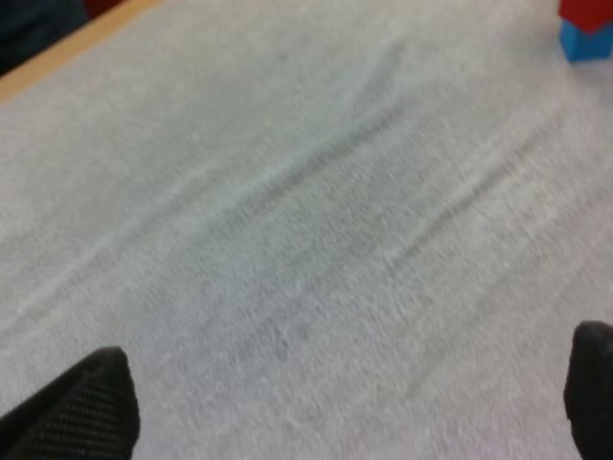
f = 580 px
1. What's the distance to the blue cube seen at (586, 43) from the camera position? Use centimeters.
Around 52.5 cm
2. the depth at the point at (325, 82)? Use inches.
Around 21.7 in
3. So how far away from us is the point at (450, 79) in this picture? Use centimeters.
Around 53.0 cm
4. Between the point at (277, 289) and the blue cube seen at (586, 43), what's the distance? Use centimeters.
Around 35.6 cm
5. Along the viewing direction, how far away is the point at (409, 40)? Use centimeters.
Around 56.8 cm
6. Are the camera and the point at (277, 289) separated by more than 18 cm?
Yes
